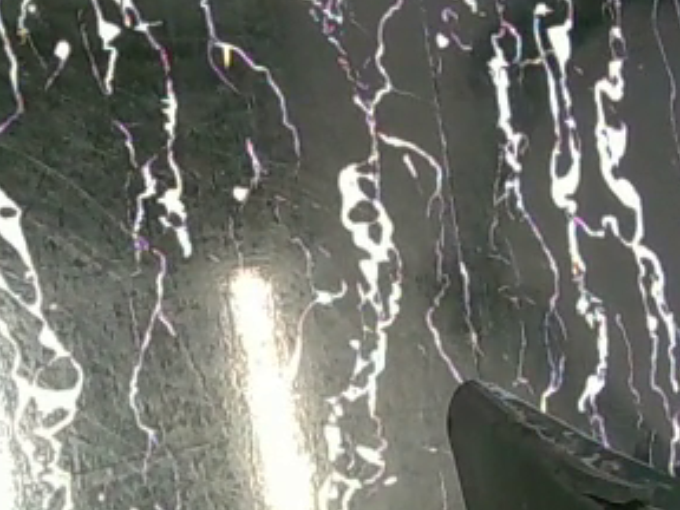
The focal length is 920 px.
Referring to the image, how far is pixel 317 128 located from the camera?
1.312 ft

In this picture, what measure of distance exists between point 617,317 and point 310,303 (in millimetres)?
191

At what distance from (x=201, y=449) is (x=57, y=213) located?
107mm

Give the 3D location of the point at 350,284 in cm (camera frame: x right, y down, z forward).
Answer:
(0.3, 1.3, 40.3)

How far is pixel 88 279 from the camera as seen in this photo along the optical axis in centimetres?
33.3

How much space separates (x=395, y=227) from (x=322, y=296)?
2.01 inches

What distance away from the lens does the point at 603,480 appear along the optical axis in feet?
0.346

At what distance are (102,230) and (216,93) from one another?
0.250ft

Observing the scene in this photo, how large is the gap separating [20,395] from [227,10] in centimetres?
17.7

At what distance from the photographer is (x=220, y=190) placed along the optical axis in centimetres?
36.9

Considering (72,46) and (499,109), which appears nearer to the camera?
(72,46)

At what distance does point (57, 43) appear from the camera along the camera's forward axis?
0.334 meters

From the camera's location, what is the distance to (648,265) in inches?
20.44

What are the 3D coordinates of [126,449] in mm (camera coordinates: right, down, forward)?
(-80, 73, 335)

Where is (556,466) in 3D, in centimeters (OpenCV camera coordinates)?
(2.5, 2.5, 11.3)

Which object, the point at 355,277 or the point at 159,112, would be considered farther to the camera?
the point at 355,277

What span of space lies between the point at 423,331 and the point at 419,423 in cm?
4.1

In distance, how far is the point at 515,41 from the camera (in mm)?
476

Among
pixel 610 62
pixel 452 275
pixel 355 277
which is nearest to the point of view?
pixel 355 277

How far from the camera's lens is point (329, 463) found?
1.274ft

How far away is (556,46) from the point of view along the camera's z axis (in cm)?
49.2

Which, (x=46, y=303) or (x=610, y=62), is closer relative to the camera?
(x=46, y=303)

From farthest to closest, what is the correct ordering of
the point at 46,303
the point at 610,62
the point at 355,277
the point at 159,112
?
the point at 610,62
the point at 355,277
the point at 159,112
the point at 46,303
